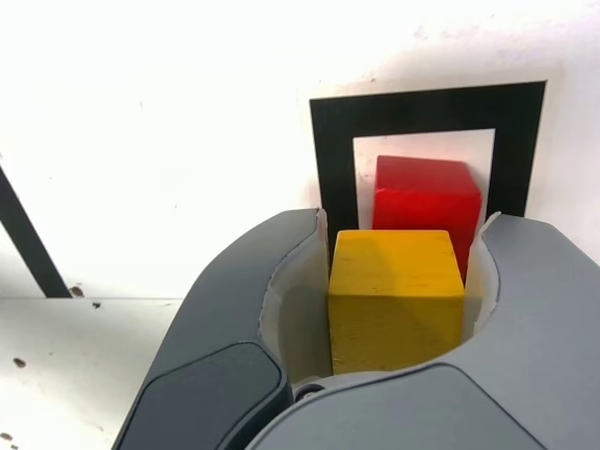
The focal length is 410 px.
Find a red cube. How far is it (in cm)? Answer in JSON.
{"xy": [426, 201], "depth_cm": 15.3}
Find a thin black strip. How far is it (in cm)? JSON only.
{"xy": [22, 230], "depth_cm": 23.6}
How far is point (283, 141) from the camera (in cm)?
18.9
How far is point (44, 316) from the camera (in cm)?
27.3
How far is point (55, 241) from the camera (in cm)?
23.7
